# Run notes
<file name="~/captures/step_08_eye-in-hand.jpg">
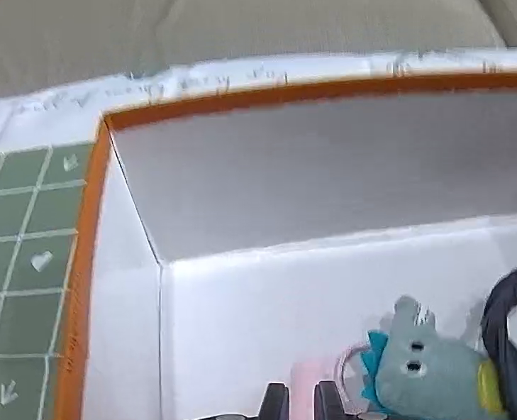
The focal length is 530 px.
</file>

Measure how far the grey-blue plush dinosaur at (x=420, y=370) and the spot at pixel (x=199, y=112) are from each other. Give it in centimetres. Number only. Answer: 15.0
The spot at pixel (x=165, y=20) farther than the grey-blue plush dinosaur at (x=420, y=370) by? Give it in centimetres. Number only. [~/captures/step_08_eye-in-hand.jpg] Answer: 33.7
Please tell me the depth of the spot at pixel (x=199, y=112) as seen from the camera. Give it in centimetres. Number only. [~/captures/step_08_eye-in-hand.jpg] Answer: 23.9
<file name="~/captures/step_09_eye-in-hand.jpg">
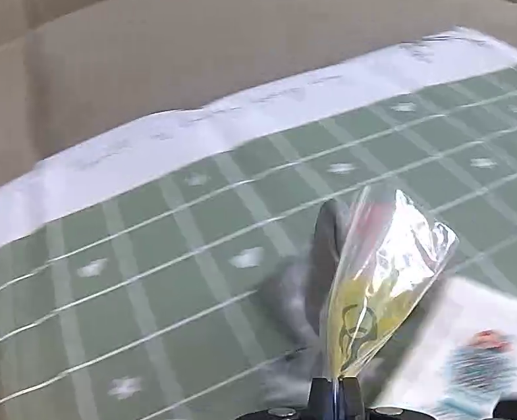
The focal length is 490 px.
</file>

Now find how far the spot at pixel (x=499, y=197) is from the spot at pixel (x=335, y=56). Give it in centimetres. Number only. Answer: 27.5
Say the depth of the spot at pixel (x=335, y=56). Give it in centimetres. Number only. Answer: 50.8
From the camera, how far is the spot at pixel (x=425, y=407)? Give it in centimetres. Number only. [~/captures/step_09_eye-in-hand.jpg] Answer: 18.1
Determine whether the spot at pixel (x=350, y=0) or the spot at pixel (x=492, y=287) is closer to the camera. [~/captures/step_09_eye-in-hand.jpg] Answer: spot at pixel (x=492, y=287)
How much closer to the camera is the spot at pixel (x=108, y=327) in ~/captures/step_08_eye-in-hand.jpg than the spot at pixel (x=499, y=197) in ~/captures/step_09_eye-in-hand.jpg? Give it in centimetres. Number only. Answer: 10.0
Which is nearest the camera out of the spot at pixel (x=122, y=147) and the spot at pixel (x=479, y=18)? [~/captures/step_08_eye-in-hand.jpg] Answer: spot at pixel (x=122, y=147)
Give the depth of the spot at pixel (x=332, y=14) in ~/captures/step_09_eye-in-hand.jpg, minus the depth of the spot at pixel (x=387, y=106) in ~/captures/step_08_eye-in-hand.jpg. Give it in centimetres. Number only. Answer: 35.8
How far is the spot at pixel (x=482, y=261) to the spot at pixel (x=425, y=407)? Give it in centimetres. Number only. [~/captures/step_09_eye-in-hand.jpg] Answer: 11.0
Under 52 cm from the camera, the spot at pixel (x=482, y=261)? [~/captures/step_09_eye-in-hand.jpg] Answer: yes
